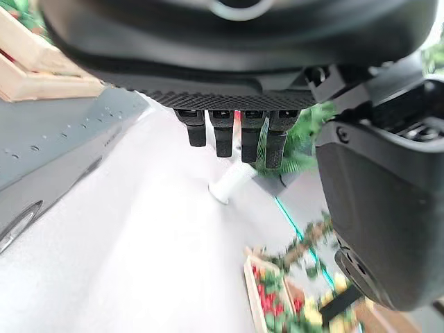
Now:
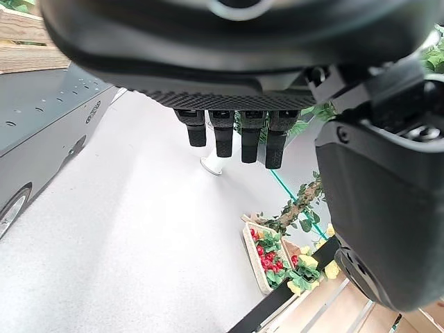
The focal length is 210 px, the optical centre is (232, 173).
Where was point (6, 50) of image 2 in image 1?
[43, 80]
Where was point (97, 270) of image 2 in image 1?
[89, 296]
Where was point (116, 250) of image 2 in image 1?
[112, 275]
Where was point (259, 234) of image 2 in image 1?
[261, 272]
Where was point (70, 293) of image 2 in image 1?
[59, 318]
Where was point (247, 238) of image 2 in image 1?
[247, 274]
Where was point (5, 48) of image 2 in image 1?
[43, 78]
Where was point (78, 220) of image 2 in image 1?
[80, 240]
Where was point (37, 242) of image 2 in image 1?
[36, 259]
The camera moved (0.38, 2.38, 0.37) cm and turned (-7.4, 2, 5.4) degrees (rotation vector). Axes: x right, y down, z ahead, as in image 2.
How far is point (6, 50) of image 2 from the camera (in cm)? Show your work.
In image 1: (43, 80)
Lens distortion: too large to triangulate
Estimated depth ≈ 35.0 cm
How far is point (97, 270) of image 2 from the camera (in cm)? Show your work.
In image 1: (89, 296)
Lens distortion: small
Corrected for the turn = (89, 296) rotated by (7.4, -2, -5.4) degrees = (99, 277)
Disparity in y = 277 - 270 = 7 px, too small to triangulate
Estimated depth ≈ 66.9 cm
